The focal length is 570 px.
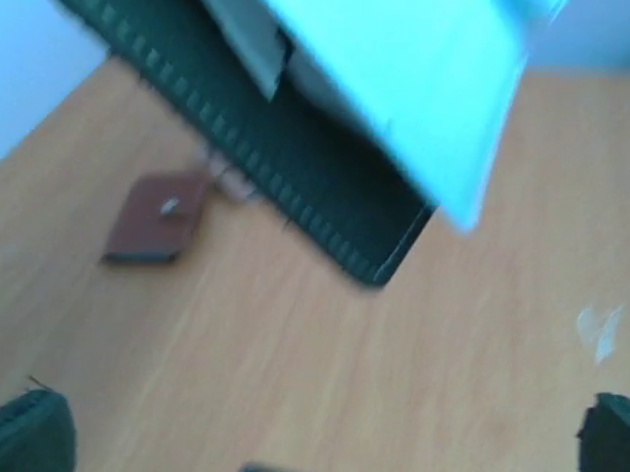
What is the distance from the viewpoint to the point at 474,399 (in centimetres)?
38.7

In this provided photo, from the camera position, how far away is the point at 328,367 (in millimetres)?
417

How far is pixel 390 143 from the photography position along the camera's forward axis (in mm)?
102

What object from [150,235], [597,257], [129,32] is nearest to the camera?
[129,32]

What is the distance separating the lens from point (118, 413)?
411 mm

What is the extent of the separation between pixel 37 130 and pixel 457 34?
2.253 ft

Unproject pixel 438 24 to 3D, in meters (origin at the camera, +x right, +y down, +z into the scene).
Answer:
(0.024, -0.041, 0.108)

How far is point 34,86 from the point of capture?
684 mm

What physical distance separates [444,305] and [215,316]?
0.182 m

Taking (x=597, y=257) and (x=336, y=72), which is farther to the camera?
(x=597, y=257)

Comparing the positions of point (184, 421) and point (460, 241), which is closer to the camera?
point (184, 421)

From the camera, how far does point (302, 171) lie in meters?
0.109

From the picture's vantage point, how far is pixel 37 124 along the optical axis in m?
0.697

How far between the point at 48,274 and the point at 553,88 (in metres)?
0.557

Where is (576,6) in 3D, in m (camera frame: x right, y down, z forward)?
(0.302, -0.265, 0.645)

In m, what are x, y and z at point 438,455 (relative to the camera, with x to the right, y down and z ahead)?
(0.078, 0.139, 0.363)

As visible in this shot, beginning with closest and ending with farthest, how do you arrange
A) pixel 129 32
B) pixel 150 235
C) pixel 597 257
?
pixel 129 32
pixel 597 257
pixel 150 235

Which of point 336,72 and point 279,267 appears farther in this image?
point 279,267

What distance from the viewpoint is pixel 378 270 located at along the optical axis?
0.395ft

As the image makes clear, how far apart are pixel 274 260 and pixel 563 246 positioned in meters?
0.243

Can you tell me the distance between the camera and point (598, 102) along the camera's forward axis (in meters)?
0.604

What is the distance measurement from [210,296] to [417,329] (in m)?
0.171

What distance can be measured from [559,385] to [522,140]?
27.6 cm
